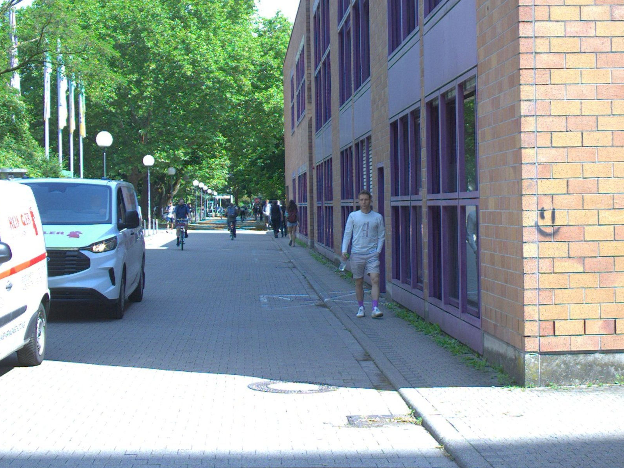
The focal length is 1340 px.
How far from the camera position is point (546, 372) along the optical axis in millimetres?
10742

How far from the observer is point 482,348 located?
1318 cm

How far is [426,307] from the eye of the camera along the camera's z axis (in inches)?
693

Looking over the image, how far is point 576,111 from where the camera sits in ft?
35.1

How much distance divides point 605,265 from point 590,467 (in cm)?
312

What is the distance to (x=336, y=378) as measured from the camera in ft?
40.9

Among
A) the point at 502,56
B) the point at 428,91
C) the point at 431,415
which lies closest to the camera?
the point at 431,415

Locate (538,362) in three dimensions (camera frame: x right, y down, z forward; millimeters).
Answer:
(1825, 1032, 10762)

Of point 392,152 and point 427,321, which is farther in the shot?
point 392,152

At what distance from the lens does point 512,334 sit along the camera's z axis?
11660 millimetres

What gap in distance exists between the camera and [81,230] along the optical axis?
1788 centimetres

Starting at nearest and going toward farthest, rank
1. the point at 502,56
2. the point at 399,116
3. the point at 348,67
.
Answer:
the point at 502,56 < the point at 399,116 < the point at 348,67

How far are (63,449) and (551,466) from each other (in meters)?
3.15

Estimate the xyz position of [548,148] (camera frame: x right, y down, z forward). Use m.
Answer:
(1.89, -0.68, 10.69)

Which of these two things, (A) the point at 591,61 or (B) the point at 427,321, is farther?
(B) the point at 427,321

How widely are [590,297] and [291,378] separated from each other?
9.91 feet

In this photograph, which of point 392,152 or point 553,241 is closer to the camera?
point 553,241

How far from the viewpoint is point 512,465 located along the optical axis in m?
8.05

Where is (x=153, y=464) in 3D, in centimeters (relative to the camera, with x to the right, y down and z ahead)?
(-97, 140, 819)

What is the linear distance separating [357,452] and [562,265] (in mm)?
2887

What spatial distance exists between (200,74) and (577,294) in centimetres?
6953

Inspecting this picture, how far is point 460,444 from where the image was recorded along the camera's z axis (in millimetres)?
8718

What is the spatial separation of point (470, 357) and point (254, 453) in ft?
16.9
